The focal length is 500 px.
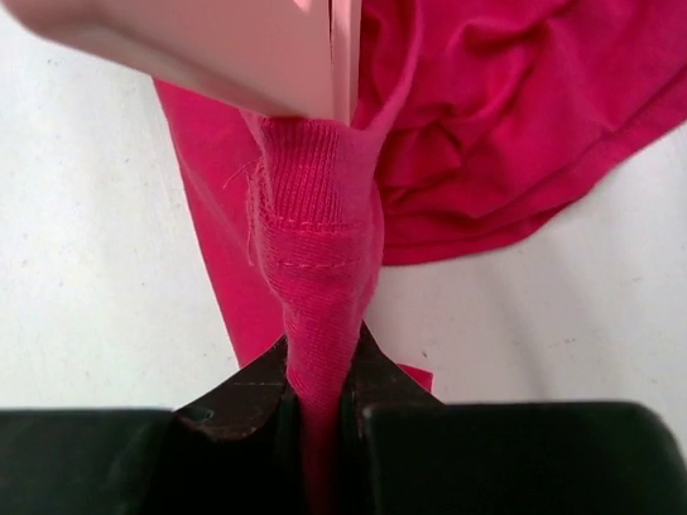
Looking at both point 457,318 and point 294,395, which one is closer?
point 294,395

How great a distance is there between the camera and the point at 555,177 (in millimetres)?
225

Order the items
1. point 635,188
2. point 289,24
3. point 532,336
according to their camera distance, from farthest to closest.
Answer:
1. point 532,336
2. point 635,188
3. point 289,24

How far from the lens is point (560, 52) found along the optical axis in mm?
222

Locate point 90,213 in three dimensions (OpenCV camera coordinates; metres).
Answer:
(-0.174, -0.030, 0.341)

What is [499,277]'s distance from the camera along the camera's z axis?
25.0 centimetres

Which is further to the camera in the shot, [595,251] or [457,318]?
[457,318]

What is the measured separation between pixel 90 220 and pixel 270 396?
0.309 meters

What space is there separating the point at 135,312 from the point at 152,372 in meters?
0.043

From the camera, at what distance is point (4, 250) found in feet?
1.225

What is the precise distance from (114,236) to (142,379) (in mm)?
99

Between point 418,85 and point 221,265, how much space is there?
0.135 metres

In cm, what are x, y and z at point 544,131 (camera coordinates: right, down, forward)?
(9.1, -5.6, 22.1)

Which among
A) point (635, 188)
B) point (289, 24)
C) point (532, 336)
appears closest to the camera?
point (289, 24)

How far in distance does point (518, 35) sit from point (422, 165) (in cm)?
7.2

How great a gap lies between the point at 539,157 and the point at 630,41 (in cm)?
6.2

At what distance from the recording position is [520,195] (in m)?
0.227

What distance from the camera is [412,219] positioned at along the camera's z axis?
0.836 feet

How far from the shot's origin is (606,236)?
231mm

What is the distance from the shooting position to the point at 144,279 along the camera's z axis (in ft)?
1.079

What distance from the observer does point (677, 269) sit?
0.222m

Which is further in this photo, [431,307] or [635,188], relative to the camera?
[431,307]

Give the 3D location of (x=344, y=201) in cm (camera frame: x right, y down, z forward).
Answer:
(0.0, -0.9, 8.2)
